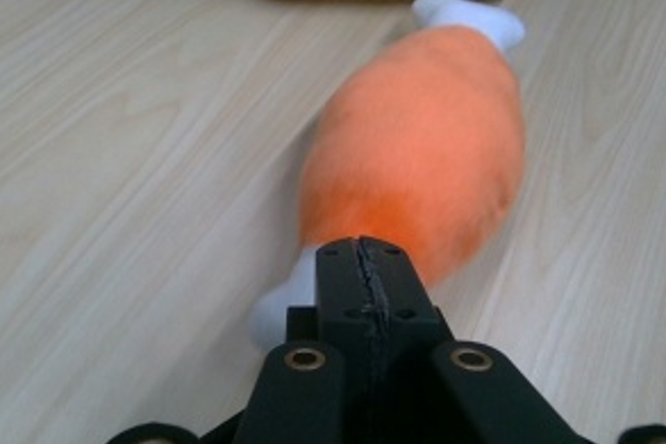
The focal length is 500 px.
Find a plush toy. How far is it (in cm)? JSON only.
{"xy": [414, 158], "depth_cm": 15.4}
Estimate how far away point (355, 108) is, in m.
0.168
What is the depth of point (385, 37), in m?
0.252
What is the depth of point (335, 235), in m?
0.146
